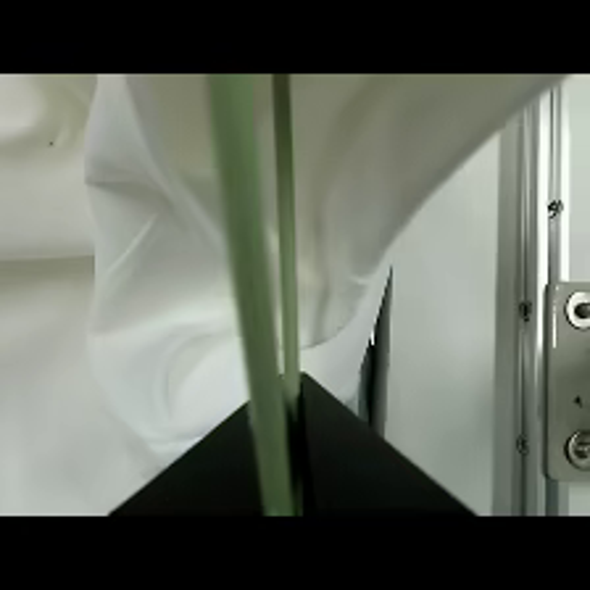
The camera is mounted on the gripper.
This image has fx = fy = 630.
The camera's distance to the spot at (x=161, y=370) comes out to 278 millimetres.
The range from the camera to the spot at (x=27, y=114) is 270 millimetres.
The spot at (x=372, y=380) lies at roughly 314 millimetres from the camera.
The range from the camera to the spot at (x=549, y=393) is 312 millimetres.
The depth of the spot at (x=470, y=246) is 329 millimetres.
